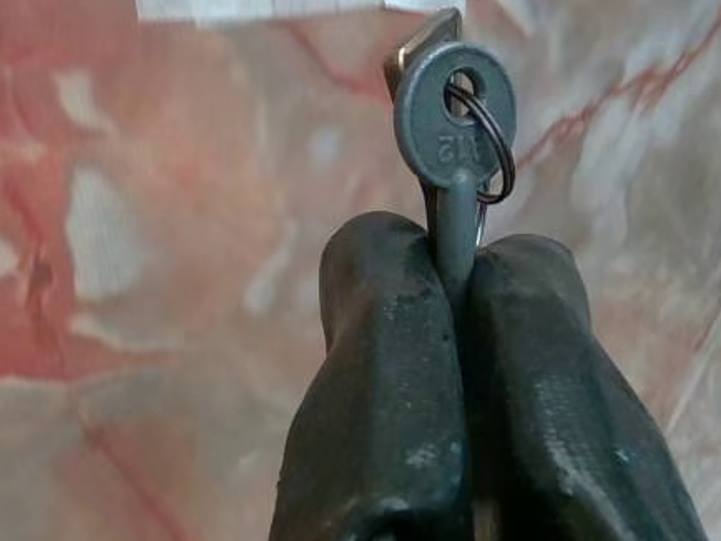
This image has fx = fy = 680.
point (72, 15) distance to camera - 14.3 cm
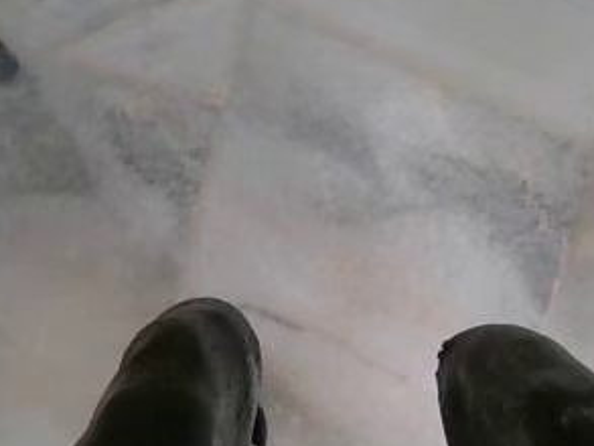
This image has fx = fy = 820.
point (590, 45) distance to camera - 65.9 cm
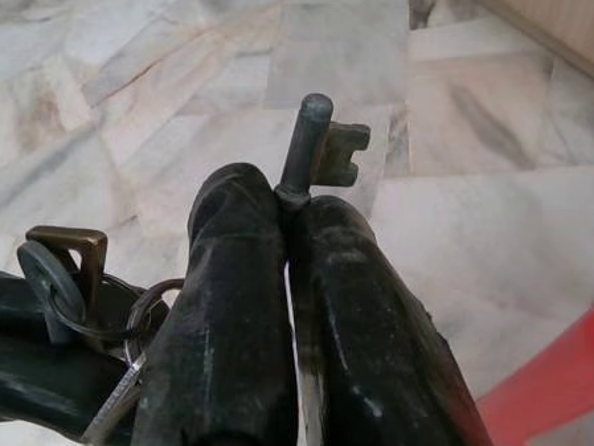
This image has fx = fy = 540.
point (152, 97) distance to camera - 129.6 cm
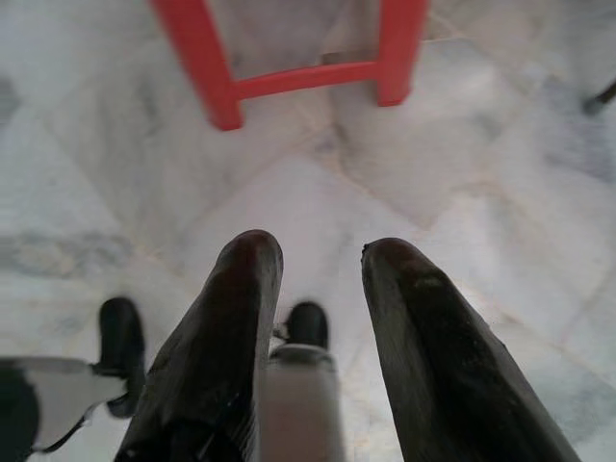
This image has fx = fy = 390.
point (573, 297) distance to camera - 62.7 cm
